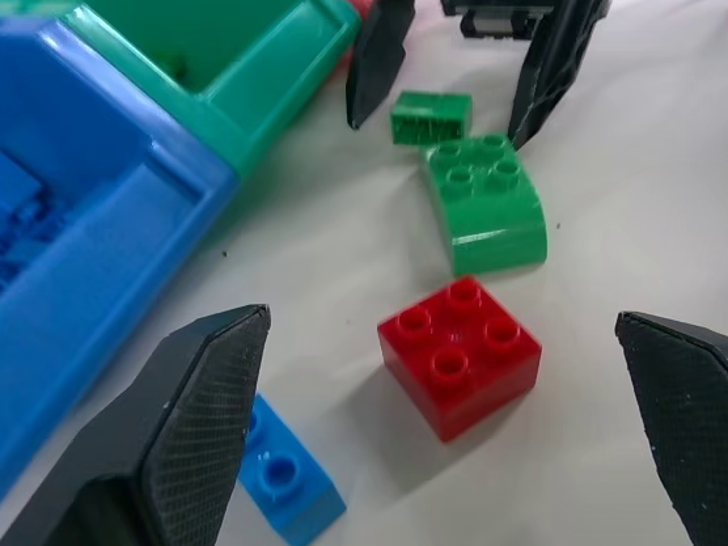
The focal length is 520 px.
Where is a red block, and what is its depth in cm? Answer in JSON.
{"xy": [458, 354], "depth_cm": 12.6}
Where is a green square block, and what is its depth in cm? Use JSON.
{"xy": [489, 206], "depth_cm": 17.1}
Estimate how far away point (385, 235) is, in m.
0.189
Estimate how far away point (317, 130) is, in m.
0.239
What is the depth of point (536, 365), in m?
0.133
